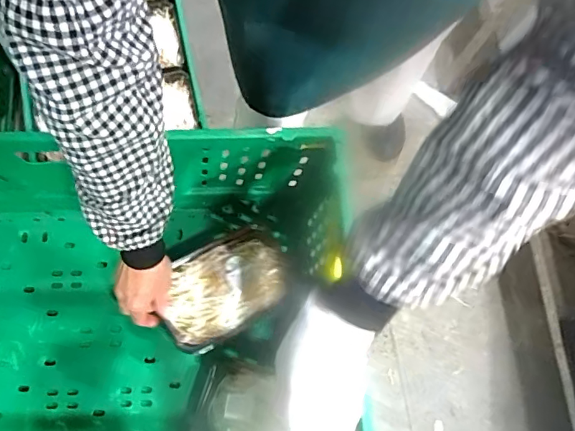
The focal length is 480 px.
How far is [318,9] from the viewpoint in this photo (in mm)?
559

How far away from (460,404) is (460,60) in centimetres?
90.4

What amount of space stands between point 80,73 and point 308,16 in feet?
0.971

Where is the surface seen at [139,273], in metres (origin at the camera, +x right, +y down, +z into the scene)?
(-0.169, 0.066, 0.521)

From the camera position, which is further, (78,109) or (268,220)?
(268,220)

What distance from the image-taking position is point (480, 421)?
1.229 metres

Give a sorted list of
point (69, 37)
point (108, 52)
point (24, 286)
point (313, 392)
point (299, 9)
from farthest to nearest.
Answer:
1. point (24, 286)
2. point (299, 9)
3. point (313, 392)
4. point (108, 52)
5. point (69, 37)

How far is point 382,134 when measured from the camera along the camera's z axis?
1406 mm

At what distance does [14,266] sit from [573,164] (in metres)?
0.658

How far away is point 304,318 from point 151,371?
34.7 centimetres

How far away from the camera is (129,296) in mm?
534

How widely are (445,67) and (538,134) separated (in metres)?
1.253

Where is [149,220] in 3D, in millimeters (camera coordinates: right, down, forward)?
(-141, 5, 472)

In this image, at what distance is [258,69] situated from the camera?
0.696 meters

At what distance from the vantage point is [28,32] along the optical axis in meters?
0.299

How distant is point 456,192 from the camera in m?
0.338

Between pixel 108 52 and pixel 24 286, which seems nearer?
pixel 108 52

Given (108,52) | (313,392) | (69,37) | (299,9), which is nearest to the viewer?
(69,37)

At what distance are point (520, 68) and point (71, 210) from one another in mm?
590

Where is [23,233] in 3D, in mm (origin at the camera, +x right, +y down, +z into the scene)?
(-396, 25, 663)

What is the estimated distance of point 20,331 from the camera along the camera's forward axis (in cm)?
61.3

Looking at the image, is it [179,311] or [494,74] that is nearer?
[494,74]

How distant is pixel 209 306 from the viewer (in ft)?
2.008
